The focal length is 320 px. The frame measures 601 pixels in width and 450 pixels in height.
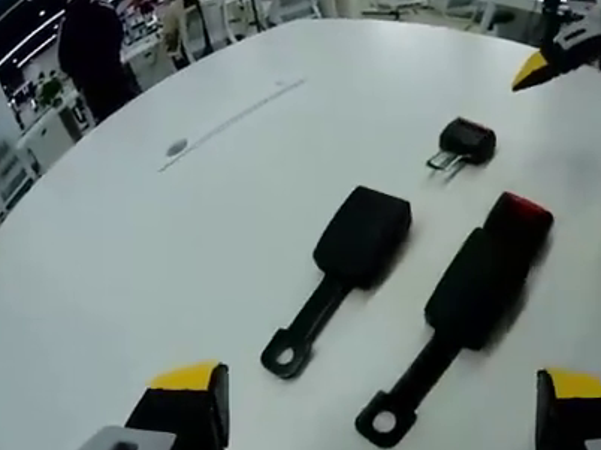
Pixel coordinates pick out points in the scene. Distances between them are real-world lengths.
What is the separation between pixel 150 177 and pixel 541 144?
0.518 metres

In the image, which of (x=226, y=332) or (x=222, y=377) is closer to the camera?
(x=222, y=377)

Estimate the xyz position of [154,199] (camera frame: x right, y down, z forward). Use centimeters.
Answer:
(-19.3, -3.1, 38.3)

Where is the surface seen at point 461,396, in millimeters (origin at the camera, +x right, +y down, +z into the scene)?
(92, 108, 155)

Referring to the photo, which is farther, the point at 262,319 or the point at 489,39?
the point at 489,39

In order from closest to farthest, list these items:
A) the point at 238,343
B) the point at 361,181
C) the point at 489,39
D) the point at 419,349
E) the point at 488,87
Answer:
the point at 419,349 → the point at 238,343 → the point at 361,181 → the point at 488,87 → the point at 489,39

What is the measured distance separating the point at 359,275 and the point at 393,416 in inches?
3.91

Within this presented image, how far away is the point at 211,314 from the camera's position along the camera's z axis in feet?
0.811

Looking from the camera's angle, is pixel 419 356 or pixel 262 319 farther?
pixel 262 319

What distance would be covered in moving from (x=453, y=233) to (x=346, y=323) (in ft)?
0.373

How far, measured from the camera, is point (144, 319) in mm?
263

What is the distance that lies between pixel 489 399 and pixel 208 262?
0.824ft

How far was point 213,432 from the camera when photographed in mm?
75

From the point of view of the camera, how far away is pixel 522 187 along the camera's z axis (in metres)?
0.243

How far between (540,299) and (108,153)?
0.722 m

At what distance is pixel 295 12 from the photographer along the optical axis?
283.9cm

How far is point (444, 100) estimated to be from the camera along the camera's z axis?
372 mm

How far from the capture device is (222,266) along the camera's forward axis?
278mm

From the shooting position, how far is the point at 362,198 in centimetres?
24.4

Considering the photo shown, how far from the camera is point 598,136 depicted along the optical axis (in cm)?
25.8

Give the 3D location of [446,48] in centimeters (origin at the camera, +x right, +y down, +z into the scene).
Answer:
(27.3, -35.9, 51.4)

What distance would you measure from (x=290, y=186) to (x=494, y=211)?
0.649ft

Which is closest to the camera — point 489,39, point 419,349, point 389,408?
point 389,408
